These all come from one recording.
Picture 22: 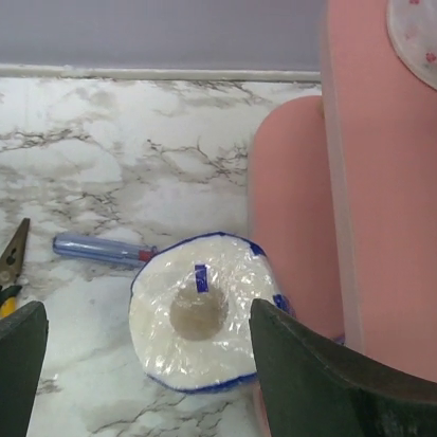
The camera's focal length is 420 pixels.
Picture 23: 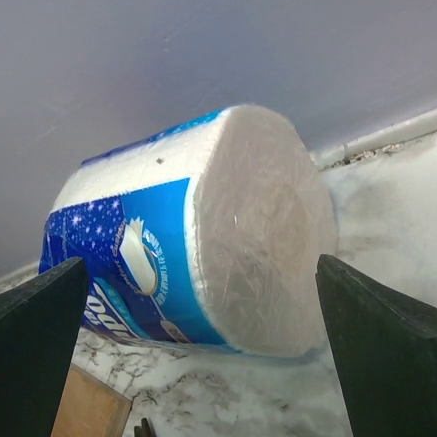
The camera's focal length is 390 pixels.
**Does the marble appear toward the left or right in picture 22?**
Left.

